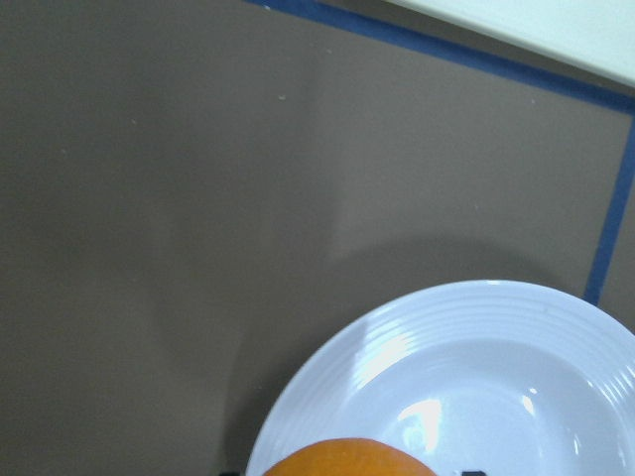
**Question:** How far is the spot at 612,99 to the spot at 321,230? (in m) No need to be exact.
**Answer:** Roughly 0.17m.

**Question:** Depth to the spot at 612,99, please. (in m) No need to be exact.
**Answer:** Roughly 0.25m.

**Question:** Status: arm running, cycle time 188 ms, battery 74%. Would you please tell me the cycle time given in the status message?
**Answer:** 188 ms

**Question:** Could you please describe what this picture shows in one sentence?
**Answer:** A rounded orange object is at the bottom edge, over a white plate or shallow bowl on a dark grey-brown surface marked with blue lines, with a white object at the top right.

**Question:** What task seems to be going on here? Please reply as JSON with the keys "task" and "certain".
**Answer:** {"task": "moving a rounded orange object onto or off a white dish", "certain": false}

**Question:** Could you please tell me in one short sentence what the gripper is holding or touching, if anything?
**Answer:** It appears to be holding a rounded orange object.

